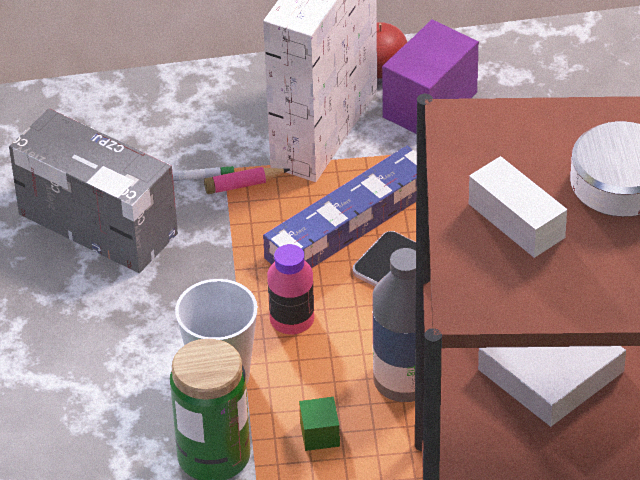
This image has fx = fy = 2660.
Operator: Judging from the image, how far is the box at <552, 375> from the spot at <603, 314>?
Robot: The distance of the box at <552, 375> from the spot at <603, 314> is about 0.23 metres.
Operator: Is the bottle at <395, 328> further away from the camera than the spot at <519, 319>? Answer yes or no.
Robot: Yes.
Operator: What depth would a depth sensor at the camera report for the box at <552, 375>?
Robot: The box at <552, 375> has a depth from the camera of 2.34 metres.
